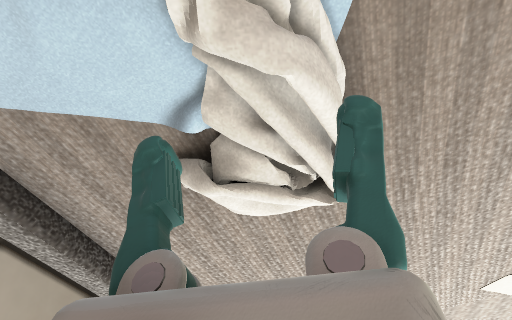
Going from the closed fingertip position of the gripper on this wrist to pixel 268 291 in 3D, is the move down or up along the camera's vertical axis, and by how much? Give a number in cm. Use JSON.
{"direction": "down", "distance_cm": 3.4}

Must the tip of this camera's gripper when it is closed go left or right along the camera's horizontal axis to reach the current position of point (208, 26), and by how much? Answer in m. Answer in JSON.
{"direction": "left", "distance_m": 0.026}

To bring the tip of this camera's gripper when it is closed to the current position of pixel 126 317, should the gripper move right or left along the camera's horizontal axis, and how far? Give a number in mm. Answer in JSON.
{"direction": "left", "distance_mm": 22}

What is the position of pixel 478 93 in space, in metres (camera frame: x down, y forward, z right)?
(-0.057, 0.230, 0.190)

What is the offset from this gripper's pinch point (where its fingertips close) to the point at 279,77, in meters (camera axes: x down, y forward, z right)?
(-0.049, 0.075, 0.019)

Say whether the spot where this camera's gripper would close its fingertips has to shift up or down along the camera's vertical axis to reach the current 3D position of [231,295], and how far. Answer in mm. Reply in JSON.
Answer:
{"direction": "down", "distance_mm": 35}

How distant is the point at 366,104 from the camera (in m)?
0.10

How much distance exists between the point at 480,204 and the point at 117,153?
41.6 centimetres

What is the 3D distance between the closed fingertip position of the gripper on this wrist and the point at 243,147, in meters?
0.11

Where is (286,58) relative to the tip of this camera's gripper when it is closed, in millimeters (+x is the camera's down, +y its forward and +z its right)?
(-48, 35, 19)

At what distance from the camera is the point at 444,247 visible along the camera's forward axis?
1.268ft

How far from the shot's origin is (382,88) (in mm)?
226

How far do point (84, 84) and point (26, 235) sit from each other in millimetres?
197

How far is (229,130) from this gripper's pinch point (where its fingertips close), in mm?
99

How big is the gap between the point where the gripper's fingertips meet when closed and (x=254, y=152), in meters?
0.11

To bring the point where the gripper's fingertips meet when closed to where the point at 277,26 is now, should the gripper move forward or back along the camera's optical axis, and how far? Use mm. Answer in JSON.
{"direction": "forward", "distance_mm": 36}

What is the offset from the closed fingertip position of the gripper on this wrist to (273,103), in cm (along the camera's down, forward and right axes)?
(-3.0, 7.2, 1.4)

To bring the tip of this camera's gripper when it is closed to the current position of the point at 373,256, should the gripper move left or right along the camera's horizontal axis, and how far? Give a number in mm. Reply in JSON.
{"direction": "right", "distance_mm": 28}

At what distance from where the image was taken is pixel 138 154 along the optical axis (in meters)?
0.11
